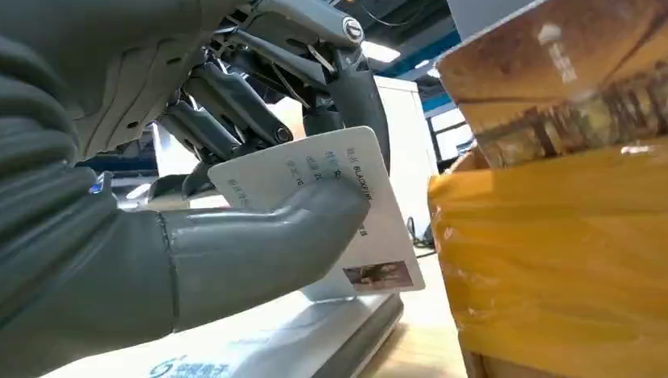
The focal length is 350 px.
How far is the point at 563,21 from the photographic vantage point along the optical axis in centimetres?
7.0

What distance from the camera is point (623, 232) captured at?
7.3 cm

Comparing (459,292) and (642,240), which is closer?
(642,240)

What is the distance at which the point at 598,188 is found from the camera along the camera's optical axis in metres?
0.07

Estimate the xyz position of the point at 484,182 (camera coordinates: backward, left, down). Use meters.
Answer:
(-0.097, -0.043, -0.002)

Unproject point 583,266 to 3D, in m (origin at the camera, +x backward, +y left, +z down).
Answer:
(-0.079, -0.059, 0.018)

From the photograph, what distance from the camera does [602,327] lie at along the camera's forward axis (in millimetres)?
78

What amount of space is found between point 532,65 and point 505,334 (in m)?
0.07

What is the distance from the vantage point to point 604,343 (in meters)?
0.08

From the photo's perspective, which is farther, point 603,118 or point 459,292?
point 459,292

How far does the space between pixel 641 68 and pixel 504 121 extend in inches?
1.13

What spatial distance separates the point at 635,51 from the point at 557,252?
4.6 cm

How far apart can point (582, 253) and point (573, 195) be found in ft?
0.05

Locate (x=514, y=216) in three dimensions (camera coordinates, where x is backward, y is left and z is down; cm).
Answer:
(-9.0, -4.8, 0.7)

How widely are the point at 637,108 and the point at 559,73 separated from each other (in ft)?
0.06

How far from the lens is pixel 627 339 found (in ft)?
0.24

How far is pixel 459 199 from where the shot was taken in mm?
102

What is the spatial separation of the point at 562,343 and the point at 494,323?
17 millimetres

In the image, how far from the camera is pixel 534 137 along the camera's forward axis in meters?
0.09

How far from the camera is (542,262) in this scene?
86mm
